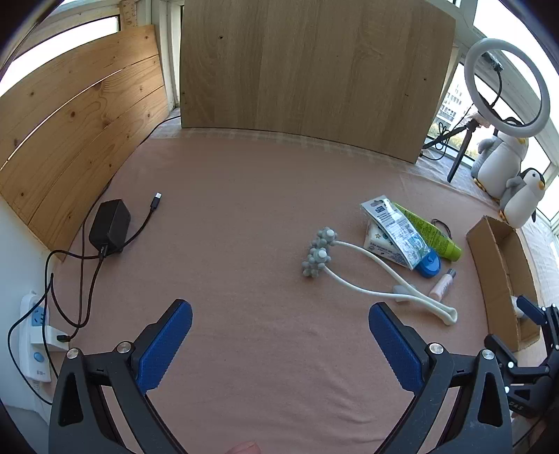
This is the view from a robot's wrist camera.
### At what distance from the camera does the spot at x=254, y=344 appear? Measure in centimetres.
From the look of it, the spot at x=254, y=344 is 19.5 centimetres from the camera.

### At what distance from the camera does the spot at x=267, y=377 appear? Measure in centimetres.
From the look of it, the spot at x=267, y=377 is 17.7 centimetres from the camera.

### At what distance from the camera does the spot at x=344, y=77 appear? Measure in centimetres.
From the look of it, the spot at x=344, y=77 is 31.2 centimetres from the camera.

